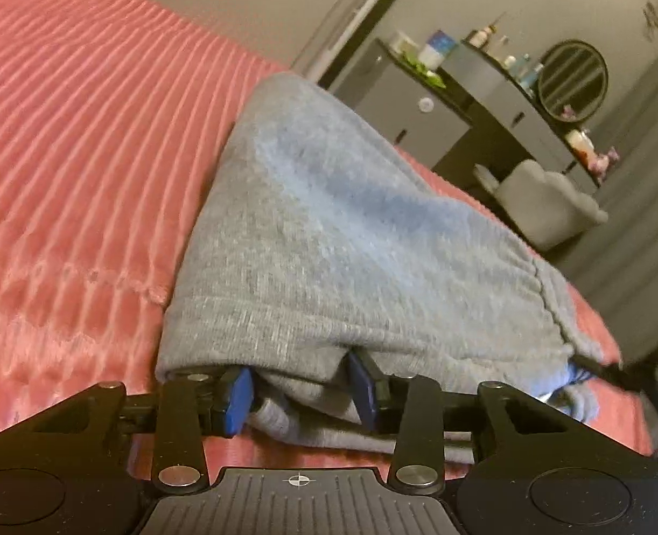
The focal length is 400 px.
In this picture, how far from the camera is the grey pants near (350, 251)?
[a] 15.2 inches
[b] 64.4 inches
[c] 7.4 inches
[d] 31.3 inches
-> c
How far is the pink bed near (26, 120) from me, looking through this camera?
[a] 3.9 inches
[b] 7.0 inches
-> b
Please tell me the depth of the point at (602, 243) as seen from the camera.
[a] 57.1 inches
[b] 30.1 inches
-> a
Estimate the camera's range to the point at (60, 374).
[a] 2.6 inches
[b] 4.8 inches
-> b
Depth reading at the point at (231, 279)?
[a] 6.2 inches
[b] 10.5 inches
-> a
